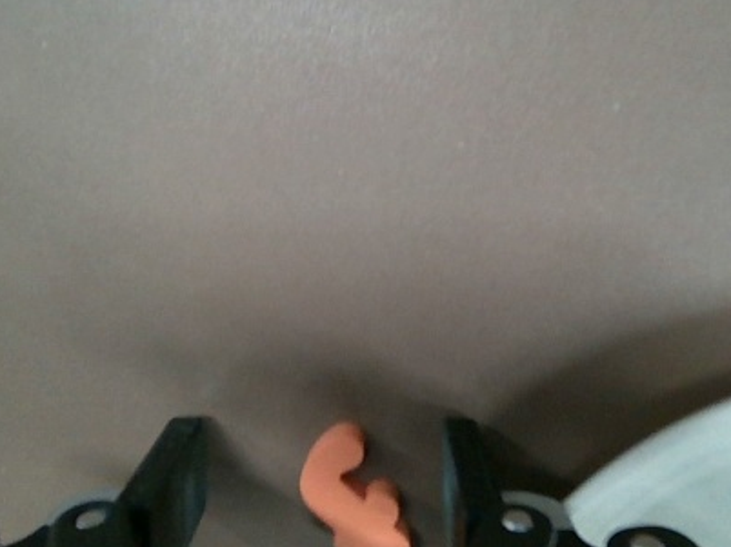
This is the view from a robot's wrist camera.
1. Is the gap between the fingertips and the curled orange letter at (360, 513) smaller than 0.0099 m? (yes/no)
No
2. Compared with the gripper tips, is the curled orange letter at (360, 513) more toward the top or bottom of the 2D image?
Bottom
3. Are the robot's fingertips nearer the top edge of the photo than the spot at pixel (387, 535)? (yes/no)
Yes
